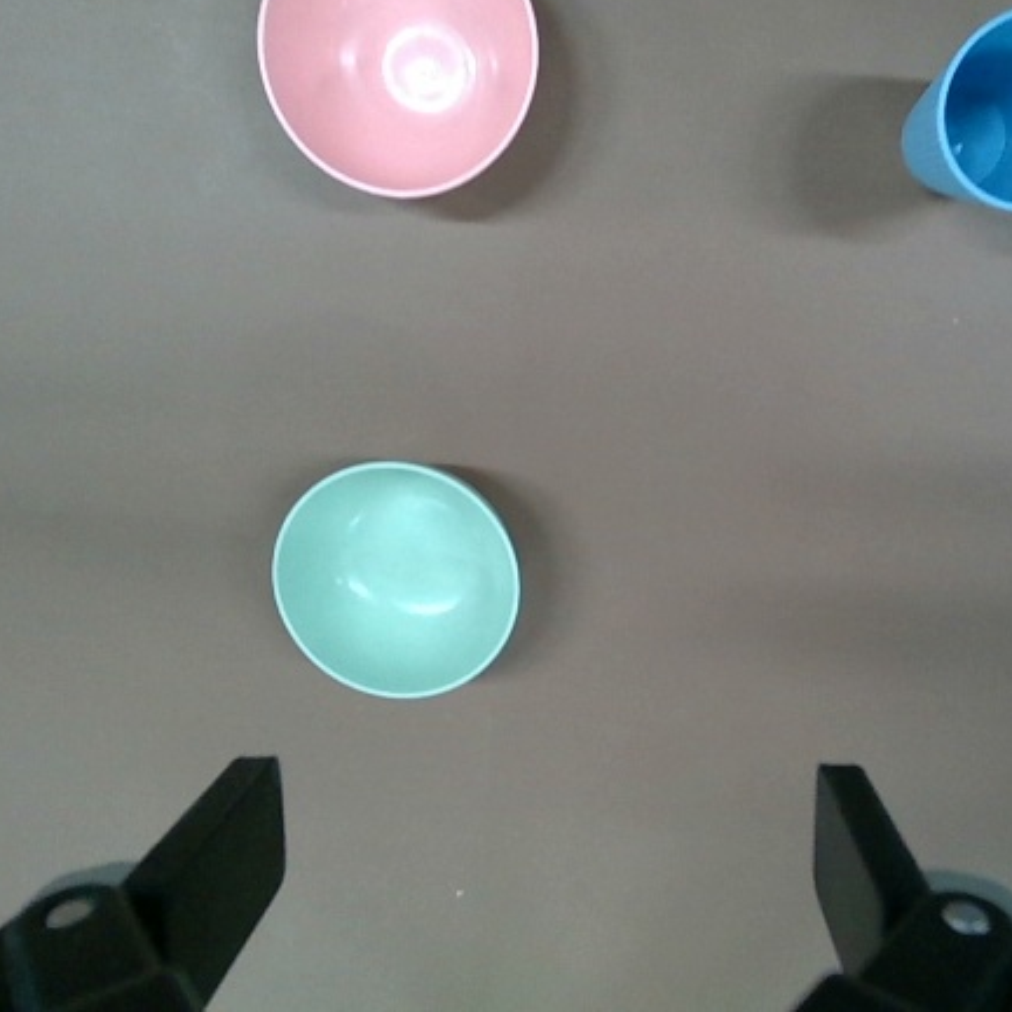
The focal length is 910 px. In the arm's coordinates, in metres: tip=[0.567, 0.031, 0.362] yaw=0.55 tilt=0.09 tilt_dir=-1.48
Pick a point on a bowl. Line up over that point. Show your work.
Bowl: pixel (394, 17)
Spot straight below the gripper: (617, 432)
Error right in the picture ≈ -0.114 m
Error up in the picture ≈ 0.224 m
Picture right, in the arm's axes = (cos(yaw), sin(yaw)) = (cos(0.55), sin(0.55)) = (0.853, 0.523)
Picture up, in the arm's axes = (-sin(yaw), cos(yaw)) = (-0.523, 0.853)
Move = error right * picture right + error up * picture up = -0.114 * (0.853, 0.523) + 0.224 * (-0.523, 0.853) = (-0.214, 0.131) m
New position = tip + move = (0.567, 0.031) + (-0.214, 0.131) = (0.353, 0.162) m
Distance to move = sqrt((-0.214)^2 + 0.131^2) = 0.251 m
Already lined up (within 0.02 m)? 0.251 >= 0.02, so no
